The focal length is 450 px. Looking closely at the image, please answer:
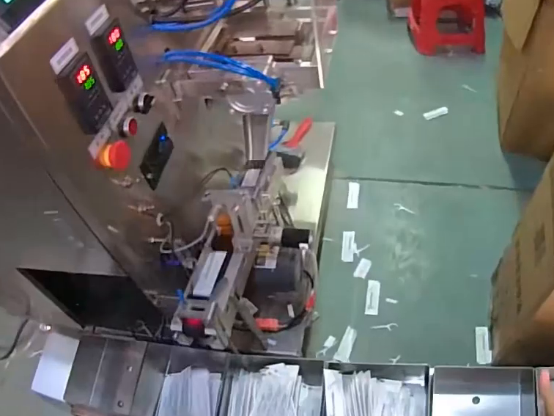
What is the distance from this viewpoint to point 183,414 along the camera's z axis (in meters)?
0.679

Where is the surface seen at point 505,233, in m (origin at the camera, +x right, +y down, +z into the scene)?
(0.621, 0.061, 1.119)

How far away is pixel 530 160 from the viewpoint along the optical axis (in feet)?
4.127

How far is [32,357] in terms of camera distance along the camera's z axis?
1068mm

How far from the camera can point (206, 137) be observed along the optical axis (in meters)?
0.919

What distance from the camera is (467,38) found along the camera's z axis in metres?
1.611

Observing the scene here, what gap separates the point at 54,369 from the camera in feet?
2.377

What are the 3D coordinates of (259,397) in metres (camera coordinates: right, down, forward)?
(-0.031, 0.276, 0.622)

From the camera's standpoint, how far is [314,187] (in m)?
1.127

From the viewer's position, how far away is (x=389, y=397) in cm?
57.3

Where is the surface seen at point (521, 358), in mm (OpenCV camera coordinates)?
(478, 293, 759)

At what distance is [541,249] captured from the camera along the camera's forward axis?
67.7 centimetres
